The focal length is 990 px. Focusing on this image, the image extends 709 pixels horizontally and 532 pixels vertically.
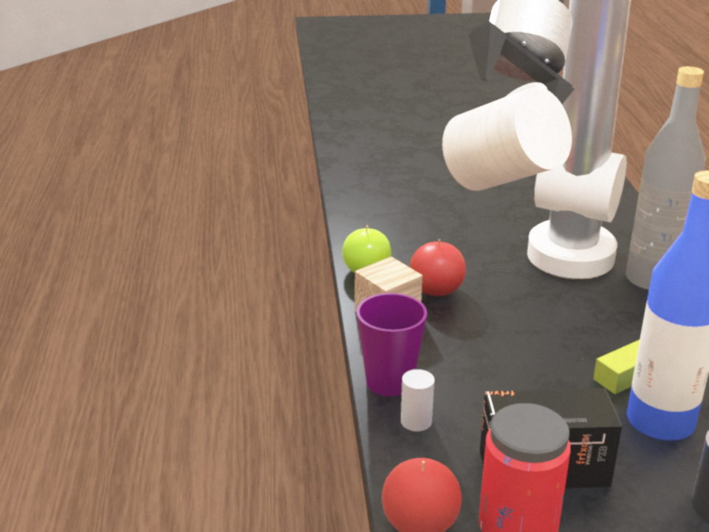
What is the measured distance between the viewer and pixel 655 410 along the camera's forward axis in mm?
1083

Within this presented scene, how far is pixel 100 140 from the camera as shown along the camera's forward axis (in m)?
3.461

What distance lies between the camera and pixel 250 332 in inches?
96.16

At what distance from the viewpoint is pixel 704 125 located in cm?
360.2

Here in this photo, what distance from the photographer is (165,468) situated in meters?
2.016

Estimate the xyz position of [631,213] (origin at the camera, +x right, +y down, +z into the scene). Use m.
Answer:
(0.436, -0.082, 1.564)

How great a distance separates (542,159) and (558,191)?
0.443 meters

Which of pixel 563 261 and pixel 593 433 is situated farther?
pixel 563 261

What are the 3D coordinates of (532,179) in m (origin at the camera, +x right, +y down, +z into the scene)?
(0.298, -0.144, 1.669)

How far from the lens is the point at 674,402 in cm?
106.9

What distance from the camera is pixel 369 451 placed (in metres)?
1.077

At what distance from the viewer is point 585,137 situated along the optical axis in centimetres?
129.9

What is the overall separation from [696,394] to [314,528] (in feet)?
3.237

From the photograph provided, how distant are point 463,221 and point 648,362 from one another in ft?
1.718

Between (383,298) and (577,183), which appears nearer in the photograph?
(383,298)

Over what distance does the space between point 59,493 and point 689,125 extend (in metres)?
1.370

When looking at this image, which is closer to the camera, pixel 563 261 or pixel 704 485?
pixel 704 485

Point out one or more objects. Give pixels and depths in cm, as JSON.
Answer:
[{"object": "cup", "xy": [390, 345], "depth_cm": 111.3}, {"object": "bottle", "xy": [667, 181], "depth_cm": 128.6}]
